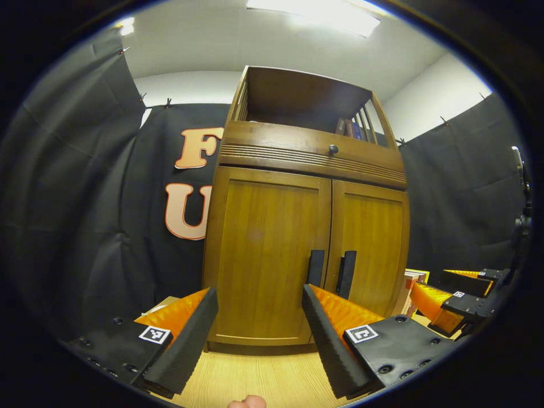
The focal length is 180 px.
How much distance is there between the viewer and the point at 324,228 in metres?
0.405

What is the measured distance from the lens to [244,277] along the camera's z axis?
35.6 cm

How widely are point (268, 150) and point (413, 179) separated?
1.260 meters

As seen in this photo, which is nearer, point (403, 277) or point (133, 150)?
point (403, 277)

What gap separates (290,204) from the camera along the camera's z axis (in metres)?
0.402

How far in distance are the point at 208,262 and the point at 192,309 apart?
26.6cm

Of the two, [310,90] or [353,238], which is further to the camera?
[310,90]

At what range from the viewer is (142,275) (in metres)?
0.719

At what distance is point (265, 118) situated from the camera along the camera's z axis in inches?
33.40

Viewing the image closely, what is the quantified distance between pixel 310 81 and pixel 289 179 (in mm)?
585

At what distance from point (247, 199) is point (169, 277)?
79.8cm

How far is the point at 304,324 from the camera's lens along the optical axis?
0.349m

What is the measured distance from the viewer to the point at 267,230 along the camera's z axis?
0.384 metres

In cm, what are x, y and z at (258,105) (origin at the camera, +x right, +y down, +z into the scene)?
(-5.8, -56.5, 78.6)

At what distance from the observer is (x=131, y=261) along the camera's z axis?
672 mm

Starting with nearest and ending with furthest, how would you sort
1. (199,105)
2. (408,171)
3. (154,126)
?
(154,126), (199,105), (408,171)

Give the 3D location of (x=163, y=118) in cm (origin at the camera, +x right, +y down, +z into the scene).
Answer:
(-68.6, -63.5, 89.4)

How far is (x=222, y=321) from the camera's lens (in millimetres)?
329

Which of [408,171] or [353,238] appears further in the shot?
[408,171]

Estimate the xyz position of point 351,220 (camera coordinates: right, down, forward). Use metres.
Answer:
(0.198, 0.046, 0.417)

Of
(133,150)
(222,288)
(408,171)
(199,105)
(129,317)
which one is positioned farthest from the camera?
(408,171)

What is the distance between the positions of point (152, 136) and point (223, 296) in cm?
105.1

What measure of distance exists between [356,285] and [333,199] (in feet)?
0.849
